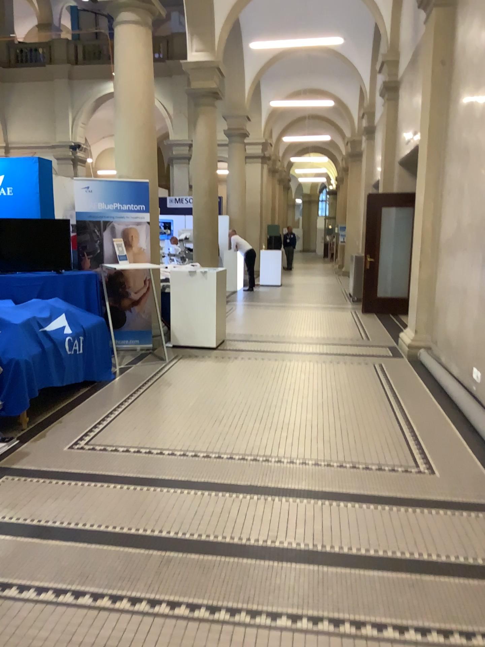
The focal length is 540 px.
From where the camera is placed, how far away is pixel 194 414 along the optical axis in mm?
4383

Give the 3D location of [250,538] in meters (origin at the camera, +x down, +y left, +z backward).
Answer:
(1.09, -0.04, -2.62)

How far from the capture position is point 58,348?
434 cm

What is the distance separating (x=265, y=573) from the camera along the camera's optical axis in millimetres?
2342

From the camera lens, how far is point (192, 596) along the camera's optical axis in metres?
2.18

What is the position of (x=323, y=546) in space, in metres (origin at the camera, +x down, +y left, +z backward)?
(1.10, -0.39, -2.56)

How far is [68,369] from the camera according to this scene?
14.7 feet

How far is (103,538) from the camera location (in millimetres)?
2586

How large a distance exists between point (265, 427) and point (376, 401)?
1178 millimetres

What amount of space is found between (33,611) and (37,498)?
94 centimetres

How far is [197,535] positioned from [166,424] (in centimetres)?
157

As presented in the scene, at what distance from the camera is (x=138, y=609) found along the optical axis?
2.10 m

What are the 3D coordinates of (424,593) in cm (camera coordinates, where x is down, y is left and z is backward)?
(115, -76, -222)

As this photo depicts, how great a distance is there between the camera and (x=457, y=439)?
3943 millimetres

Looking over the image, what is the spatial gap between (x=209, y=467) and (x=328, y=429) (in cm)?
111

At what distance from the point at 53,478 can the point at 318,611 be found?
1.80 metres

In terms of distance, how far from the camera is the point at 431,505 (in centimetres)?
296
